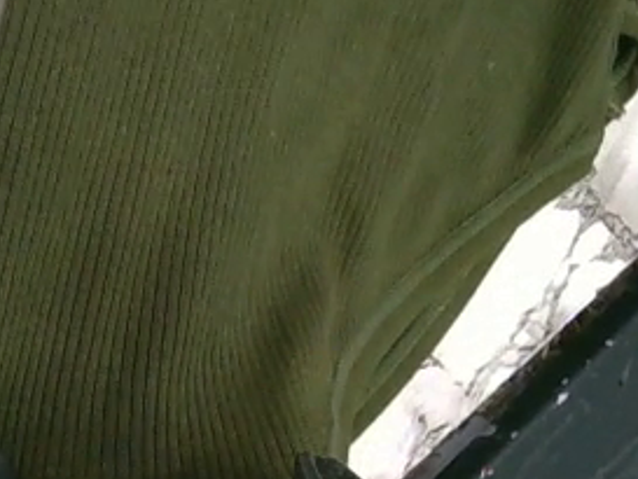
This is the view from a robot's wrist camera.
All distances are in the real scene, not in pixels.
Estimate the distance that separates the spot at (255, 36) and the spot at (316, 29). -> 0.016 meters
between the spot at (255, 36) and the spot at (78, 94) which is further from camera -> the spot at (255, 36)
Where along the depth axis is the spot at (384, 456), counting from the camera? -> 0.221 meters
